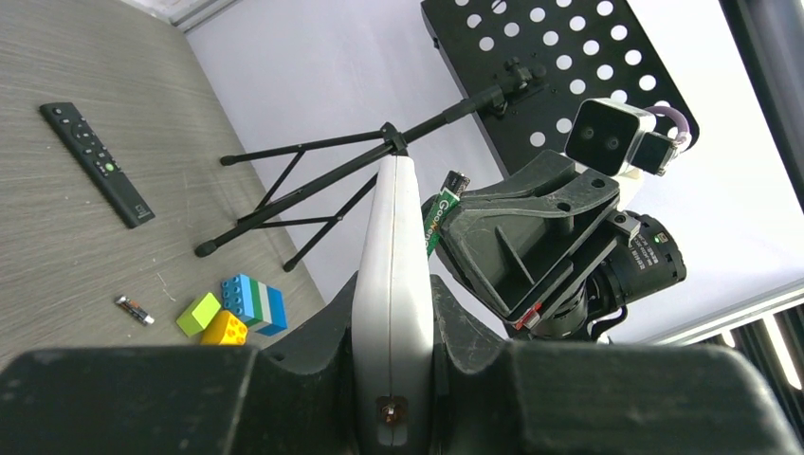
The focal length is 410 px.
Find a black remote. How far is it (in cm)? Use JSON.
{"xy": [65, 118], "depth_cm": 43.7}
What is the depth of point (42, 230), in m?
0.373
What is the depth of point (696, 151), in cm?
79.0
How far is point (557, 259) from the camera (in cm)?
22.9
